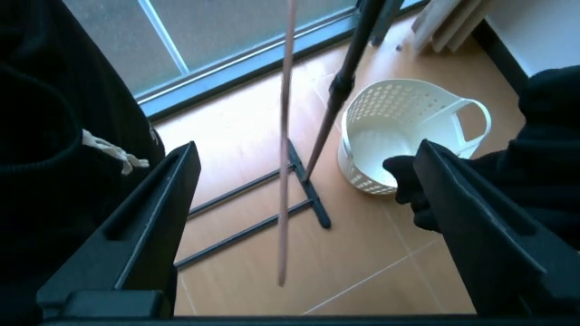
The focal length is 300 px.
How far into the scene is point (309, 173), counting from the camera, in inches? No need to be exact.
Depth: 41 in.
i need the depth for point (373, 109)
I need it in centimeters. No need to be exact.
The depth is 117 cm.
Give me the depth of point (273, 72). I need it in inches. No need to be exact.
54 in.
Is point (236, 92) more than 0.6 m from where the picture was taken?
Yes
